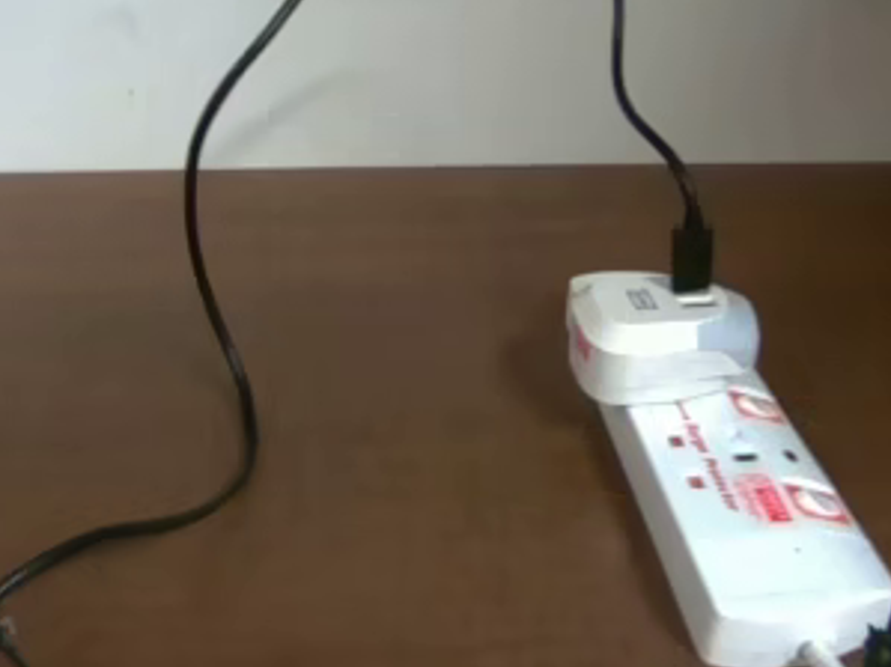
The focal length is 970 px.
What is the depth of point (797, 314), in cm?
48.7
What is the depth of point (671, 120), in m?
0.643
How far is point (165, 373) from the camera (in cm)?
42.2
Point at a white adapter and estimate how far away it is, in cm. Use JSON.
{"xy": [776, 573], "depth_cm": 29.6}
